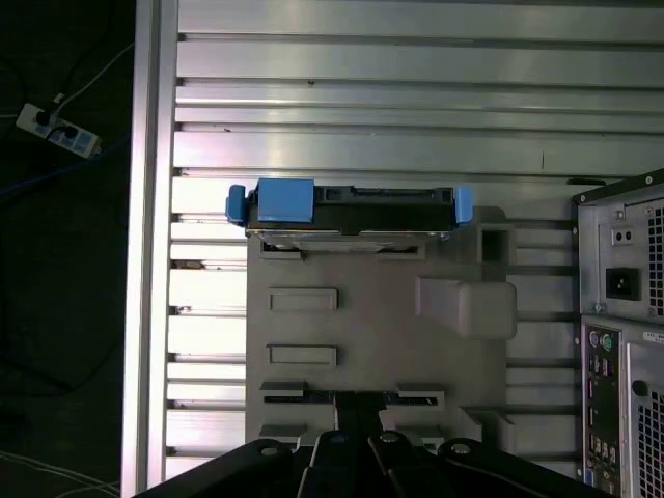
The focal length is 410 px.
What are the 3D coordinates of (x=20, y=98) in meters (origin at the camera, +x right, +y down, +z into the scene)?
(-0.898, -0.451, 1.181)

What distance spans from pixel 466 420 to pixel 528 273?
13.4cm

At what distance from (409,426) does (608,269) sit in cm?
20.4

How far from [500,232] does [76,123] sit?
4.187 feet

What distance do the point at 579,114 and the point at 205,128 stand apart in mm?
328

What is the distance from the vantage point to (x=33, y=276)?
1.17m

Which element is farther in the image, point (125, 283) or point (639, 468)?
point (125, 283)

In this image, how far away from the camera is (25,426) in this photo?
1167mm

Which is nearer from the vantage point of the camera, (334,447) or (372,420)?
(334,447)

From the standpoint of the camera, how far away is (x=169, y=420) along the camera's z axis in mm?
347

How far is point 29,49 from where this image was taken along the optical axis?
1.19m

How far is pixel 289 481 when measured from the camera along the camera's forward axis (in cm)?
10.3

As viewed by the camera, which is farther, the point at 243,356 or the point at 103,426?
the point at 103,426

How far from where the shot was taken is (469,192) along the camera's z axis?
0.615 ft

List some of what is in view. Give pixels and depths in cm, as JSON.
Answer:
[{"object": "power strip", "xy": [58, 135], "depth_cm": 116.0}, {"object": "table", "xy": [363, 103], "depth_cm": 35.8}, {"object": "fixture", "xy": [384, 341], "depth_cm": 34.2}]

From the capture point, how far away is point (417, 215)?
0.20 metres

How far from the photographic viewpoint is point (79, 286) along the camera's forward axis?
1.17 metres

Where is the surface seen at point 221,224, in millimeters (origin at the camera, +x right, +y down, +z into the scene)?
(-93, -25, 354)
